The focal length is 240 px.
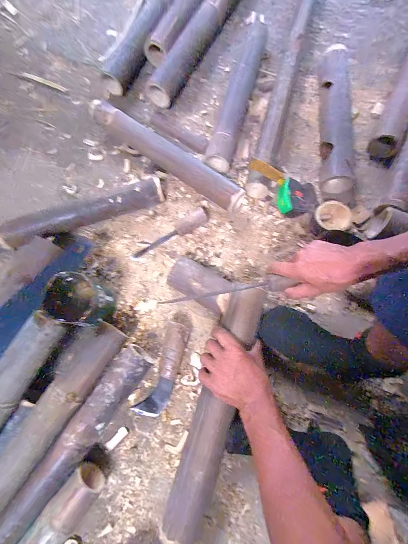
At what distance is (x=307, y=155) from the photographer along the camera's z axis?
0.667 meters

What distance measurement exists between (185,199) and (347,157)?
1.492ft

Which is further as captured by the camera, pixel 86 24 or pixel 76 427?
pixel 86 24

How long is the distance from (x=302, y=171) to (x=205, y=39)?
1.639ft

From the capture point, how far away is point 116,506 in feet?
1.511

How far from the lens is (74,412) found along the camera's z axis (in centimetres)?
44.7

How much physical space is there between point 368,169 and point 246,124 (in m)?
0.356

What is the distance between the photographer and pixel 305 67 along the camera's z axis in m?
0.717

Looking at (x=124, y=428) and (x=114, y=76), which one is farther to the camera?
(x=114, y=76)

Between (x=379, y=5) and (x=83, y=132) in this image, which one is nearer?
(x=83, y=132)

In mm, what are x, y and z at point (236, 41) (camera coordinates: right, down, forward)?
(98, -688, 728)

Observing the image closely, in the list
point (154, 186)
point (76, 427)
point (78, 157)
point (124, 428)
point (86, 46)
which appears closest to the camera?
point (76, 427)

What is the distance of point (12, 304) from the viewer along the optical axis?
47.5 cm

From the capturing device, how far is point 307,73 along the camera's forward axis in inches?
28.38

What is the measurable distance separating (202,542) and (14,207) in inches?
33.31

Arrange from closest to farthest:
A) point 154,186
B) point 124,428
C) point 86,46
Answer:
point 124,428 → point 154,186 → point 86,46

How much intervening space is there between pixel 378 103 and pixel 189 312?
2.603 feet

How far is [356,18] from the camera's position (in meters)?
0.793

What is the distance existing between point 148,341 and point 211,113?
0.662 meters

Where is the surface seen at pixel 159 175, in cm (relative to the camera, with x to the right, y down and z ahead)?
(-11.9, -25.6, 65.1)

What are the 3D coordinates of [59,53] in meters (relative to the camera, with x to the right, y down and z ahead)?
(-0.462, -0.697, 0.780)

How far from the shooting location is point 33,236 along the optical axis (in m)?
0.545

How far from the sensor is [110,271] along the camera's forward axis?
1.924 feet
